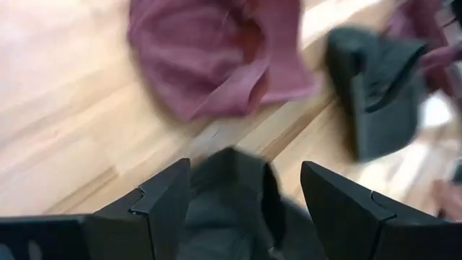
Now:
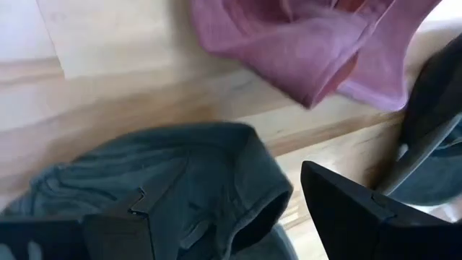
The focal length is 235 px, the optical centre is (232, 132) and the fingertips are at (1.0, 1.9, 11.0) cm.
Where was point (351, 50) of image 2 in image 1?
[255, 79]
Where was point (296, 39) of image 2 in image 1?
[224, 90]
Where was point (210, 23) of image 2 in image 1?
[182, 107]
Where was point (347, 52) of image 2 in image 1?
[253, 80]
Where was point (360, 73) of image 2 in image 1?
[278, 87]
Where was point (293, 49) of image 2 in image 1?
[225, 94]
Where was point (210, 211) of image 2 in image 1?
[246, 223]
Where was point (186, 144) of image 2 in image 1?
[203, 180]
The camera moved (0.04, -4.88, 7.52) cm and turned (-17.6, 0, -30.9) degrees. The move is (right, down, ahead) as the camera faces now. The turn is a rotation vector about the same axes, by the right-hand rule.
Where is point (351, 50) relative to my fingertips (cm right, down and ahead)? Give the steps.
Same point in image 1: (255, 79)
Lens distortion: small
Without the rotation = (255, 79) rotated by (17.6, 0, 30.9) degrees = (305, 22)
Parallax in x = 305 - 351 = -46 px
Pixels from centre = 305 - 232 = 73 px
Depth = (focal length * move right - pixels from centre * move ahead) / parallax = (235 * 0.04 - 73 * 7.52) / (-46) = (9.4 - 548.96) / (-46) = -539.56 / (-46) = 11.7 cm
Right of the camera = (x - centre x) * depth / focal length = (351 - 232) * 11.7 / 235 = 5.9 cm
Down from the camera = (y - centre y) * depth / focal length = (50 - 132) * 11.7 / 235 = -4.1 cm
From the fingertips = (right, down, depth) - fingertips = (5.9, -4.1, 11.7) - (1.0, 1.9, 11.0) = (4.9, -6.0, 0.7) cm
Would closing now pinch that exact spot? no
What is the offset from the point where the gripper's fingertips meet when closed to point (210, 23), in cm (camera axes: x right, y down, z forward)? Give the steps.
Same point in image 1: (182, 107)
Lens distortion: small
Without the rotation = (182, 107) rotated by (17.6, 0, 30.9) degrees = (219, 7)
Parallax in y = 7 - 23 = -16 px
Pixels from centre = 7 - 132 = -125 px
Depth = (focal length * move down - pixels from centre * move ahead) / parallax = (235 * (-4.88) - (-125) * 7.52) / (-16) = (-1146.8 - (-940)) / (-16) = -206.8 / (-16) = 12.9 cm
Right of the camera = (x - centre x) * depth / focal length = (210 - 232) * 12.9 / 235 = -1.2 cm
Down from the camera = (y - centre y) * depth / focal length = (23 - 132) * 12.9 / 235 = -6.0 cm
From the fingertips = (right, down, depth) - fingertips = (-1.2, -6.0, 12.9) - (1.0, 1.9, 11.0) = (-2.2, -7.9, 1.9) cm
Would closing now pinch that exact spot? no
